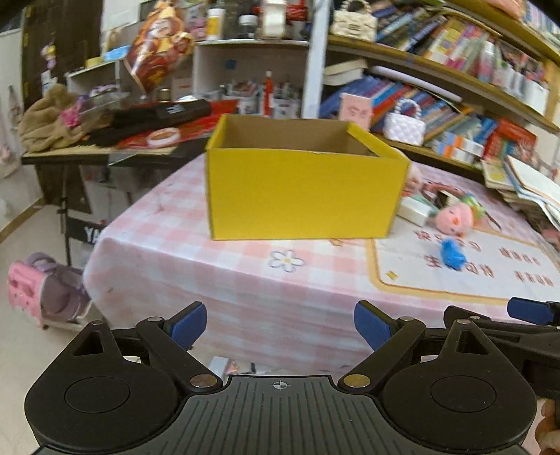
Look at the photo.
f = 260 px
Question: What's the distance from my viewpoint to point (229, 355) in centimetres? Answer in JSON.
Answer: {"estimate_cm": 37.8}

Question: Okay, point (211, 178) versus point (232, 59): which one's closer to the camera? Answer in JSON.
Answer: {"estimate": "point (211, 178)"}

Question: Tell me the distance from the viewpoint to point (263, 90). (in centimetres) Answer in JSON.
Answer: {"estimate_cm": 86.3}

